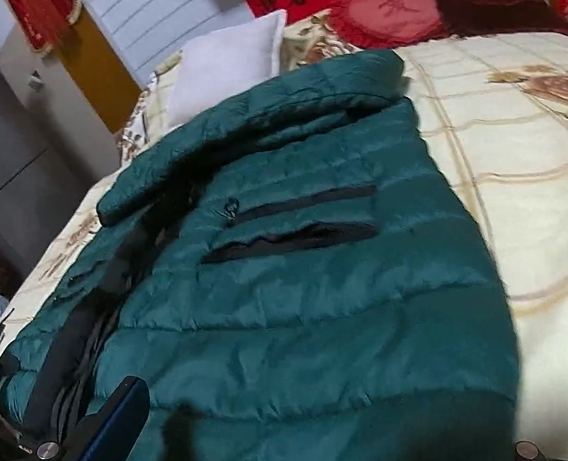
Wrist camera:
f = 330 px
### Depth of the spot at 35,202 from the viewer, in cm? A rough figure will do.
I'd estimate 125 centimetres.

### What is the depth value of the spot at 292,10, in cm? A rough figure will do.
The depth is 108 centimetres.

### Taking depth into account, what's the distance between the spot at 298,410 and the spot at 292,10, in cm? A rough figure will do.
Close to 135 centimetres.

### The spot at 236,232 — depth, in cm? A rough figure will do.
Approximately 22 centimetres.

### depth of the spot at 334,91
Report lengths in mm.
It's roughly 306 millimetres from the lens.

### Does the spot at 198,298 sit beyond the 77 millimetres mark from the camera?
Yep.

